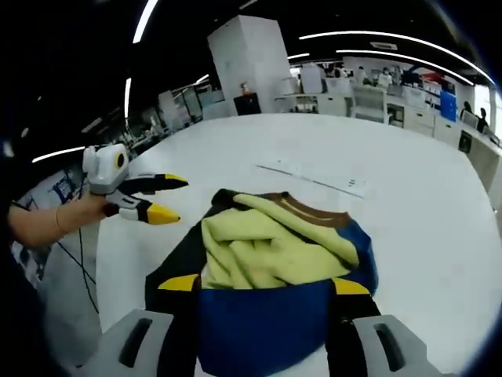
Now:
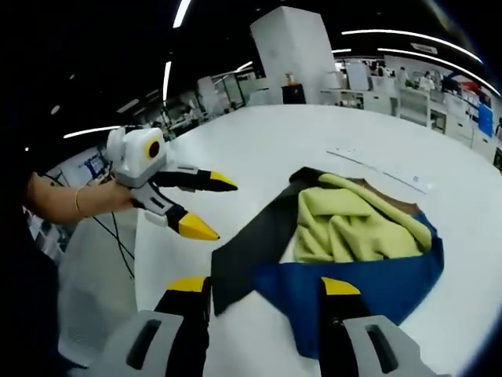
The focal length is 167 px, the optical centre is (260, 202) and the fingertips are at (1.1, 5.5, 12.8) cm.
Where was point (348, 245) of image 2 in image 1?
[246, 272]
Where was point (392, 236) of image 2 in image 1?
[300, 258]
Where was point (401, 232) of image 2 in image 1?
[312, 253]
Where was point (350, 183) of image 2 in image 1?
[262, 201]
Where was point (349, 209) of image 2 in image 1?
[250, 233]
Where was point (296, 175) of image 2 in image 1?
[216, 197]
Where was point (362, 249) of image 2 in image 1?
[257, 276]
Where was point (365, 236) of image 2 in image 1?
[263, 261]
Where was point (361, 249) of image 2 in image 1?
[255, 276]
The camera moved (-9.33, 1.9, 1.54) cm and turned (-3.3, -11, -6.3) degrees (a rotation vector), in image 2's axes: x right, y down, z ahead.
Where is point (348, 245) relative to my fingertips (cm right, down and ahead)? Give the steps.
Same point in image 1: (246, 272)
Lens distortion: too large to triangulate
Depth ≈ 17.6 cm
Right of the camera ≈ 10.6 cm
Down from the camera ≈ 5.2 cm
From the fingertips = (right, down, depth) - fingertips = (10.6, 5.2, 17.6) - (1.1, 5.5, 12.8) = (9.5, -0.3, 4.8) cm
Between the fingers? no
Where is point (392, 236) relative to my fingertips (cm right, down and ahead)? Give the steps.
Same point in image 1: (300, 258)
Lens distortion: too large to triangulate
Depth ≈ 15.5 cm
Right of the camera ≈ 16.3 cm
Down from the camera ≈ 4.1 cm
From the fingertips = (right, down, depth) - fingertips = (16.3, 4.1, 15.5) - (1.1, 5.5, 12.8) = (15.2, -1.4, 2.7) cm
Between the fingers? no
